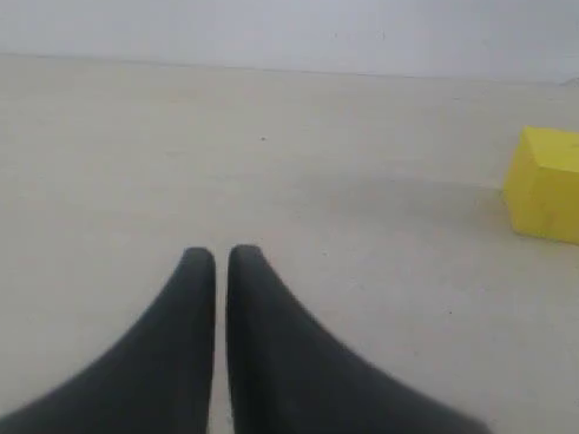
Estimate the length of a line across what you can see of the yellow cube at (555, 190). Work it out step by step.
Physical size: about 8.4 cm
Endpoints: (550, 238), (562, 129)
Size in the image = sqrt((562 - 550)^2 + (238 - 129)^2) = 110 px
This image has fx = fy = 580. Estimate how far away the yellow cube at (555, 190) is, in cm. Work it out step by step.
Depth = focal length * physical size / size in the image = 580 * 8.4 / 110 = 44.3 cm
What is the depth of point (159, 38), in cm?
68.3
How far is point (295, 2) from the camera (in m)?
0.648
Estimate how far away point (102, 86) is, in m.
0.637
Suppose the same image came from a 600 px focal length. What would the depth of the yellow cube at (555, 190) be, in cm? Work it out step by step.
Depth = focal length * physical size / size in the image = 600 * 8.4 / 110 = 45.8 cm
